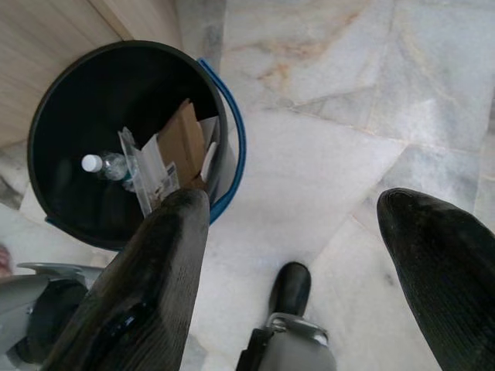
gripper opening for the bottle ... 43 millimetres
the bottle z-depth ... 540 millimetres
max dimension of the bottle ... 78 millimetres
